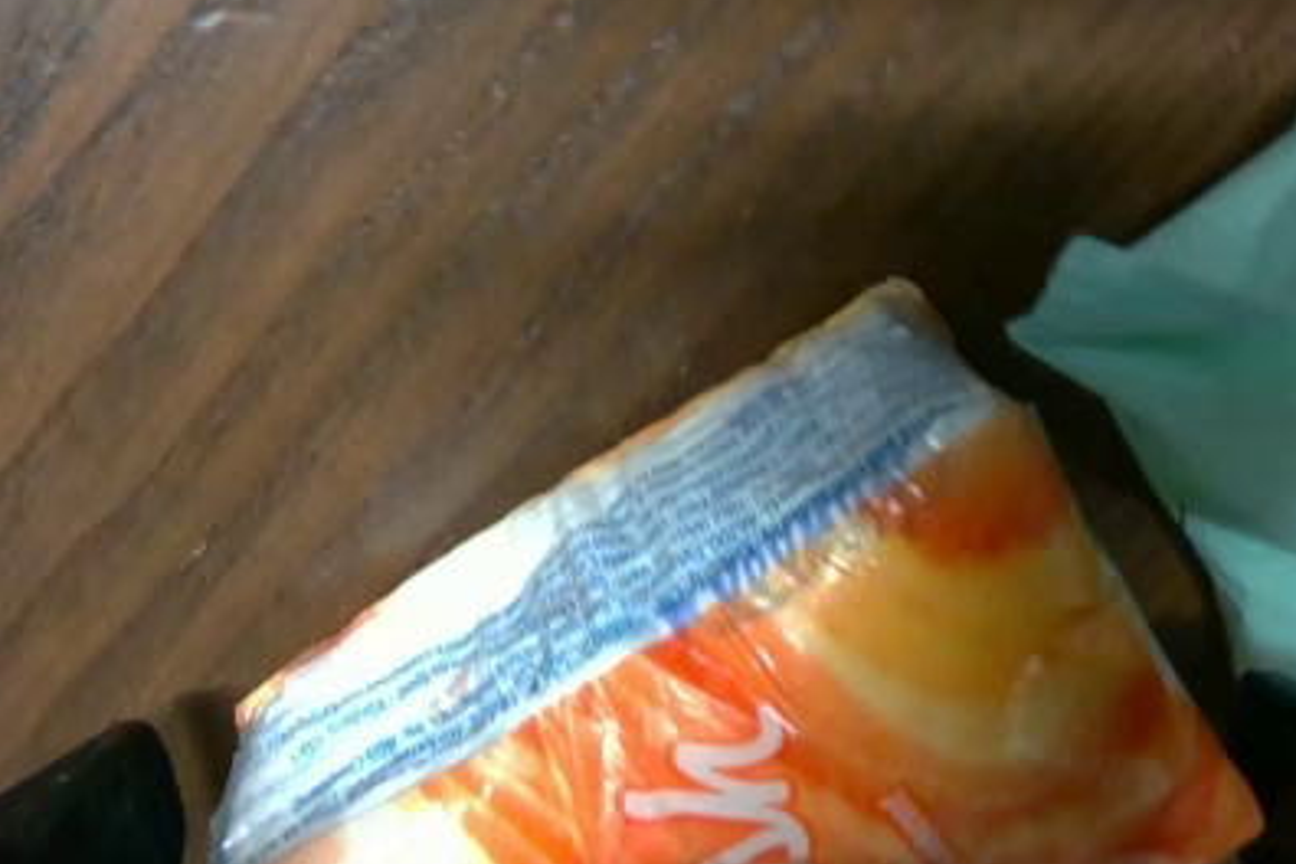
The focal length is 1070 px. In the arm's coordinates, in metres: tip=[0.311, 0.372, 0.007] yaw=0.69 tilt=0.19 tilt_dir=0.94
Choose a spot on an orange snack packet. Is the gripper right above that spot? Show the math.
Orange snack packet: pixel (754, 734)
Going straight down, the gripper lands at: (665, 791)
Gap right in the picture ≈ 0.003 m
Gap up in the picture ≈ 0.019 m
Picture right, in the arm's axes = (cos(yaw), sin(yaw)) = (cos(0.69), sin(0.69)) = (0.771, 0.637)
Picture up, in the arm's axes = (-sin(yaw), cos(yaw)) = (-0.637, 0.771)
Move = gap right × picture right + gap up × picture up = 0.003 × (0.771, 0.637) + 0.019 × (-0.637, 0.771) = (-0.010, 0.017) m
Target = tip + move = (0.311, 0.372) + (-0.010, 0.017) = (0.301, 0.389) m
Distance to move = √((-0.010)² + 0.017²) = 0.01972 m
Lined up (within 0.02 m)? 0.01972 < 0.02, so yes
